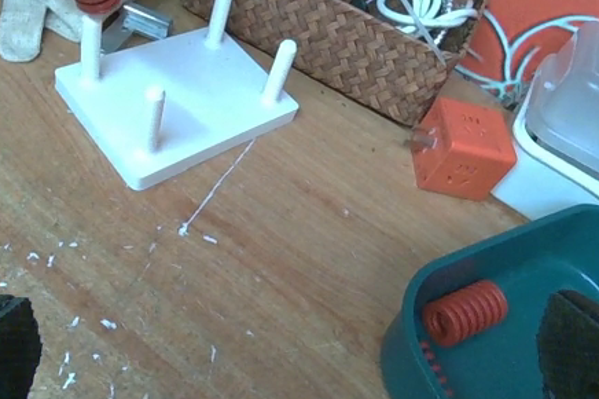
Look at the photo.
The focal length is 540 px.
<question>Along whichever side is longest, how long is the red spring at pixel (x=454, y=318)? Reply in plain English.</question>
<answer>A ruler laid along the red spring at pixel (x=454, y=318) would read about 0.057 m.</answer>
<question>Find the depth of the red spring at pixel (x=454, y=318). Reply in plain English.</question>
<answer>As far as I can tell, the red spring at pixel (x=454, y=318) is 0.337 m from the camera.</answer>
